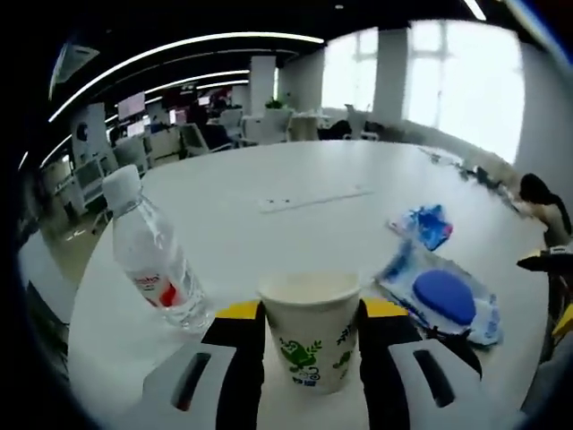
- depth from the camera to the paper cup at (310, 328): 8.5 centimetres
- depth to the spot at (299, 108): 454.9 centimetres
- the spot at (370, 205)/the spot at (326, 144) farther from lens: the spot at (326, 144)
